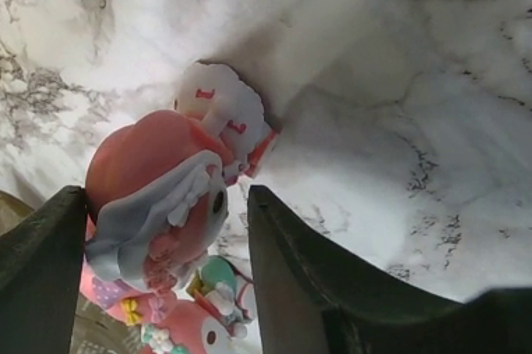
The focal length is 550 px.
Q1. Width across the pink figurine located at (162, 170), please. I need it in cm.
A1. 3.6 cm

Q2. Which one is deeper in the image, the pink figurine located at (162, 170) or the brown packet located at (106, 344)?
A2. the brown packet

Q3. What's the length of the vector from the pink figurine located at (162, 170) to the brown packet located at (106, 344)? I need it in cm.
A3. 40.2 cm

